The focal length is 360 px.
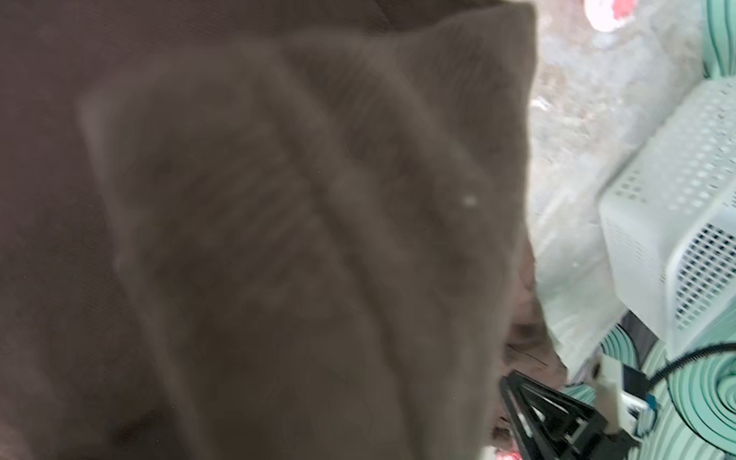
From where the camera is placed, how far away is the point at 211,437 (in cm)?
9.6

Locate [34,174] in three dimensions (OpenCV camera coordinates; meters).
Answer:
(-0.114, -0.018, 0.115)

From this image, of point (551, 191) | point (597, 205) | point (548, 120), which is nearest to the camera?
point (548, 120)

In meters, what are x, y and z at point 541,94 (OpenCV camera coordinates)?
(0.149, -0.110, 0.325)

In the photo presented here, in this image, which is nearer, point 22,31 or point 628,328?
point 22,31

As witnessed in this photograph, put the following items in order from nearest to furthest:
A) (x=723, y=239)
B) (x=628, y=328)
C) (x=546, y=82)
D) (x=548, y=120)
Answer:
(x=546, y=82)
(x=548, y=120)
(x=723, y=239)
(x=628, y=328)

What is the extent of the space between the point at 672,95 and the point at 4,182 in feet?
1.953

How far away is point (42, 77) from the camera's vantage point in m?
0.116

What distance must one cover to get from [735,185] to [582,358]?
0.454 m

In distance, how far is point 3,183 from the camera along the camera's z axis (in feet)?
0.364

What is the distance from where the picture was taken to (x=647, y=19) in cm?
35.7

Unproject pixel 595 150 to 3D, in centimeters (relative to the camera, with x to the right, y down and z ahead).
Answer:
(24.4, -8.1, 41.5)

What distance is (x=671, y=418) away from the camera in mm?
714

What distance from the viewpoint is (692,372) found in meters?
0.720

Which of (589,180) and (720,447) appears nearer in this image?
(589,180)

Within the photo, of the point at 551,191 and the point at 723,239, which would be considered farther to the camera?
the point at 723,239

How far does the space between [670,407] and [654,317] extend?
0.298m

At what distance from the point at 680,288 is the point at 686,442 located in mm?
272

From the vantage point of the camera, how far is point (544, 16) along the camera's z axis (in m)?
0.285

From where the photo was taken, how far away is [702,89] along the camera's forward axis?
0.460 m

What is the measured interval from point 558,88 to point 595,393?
1.003 ft

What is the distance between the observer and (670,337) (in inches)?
20.48

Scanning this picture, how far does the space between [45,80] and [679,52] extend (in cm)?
55.2
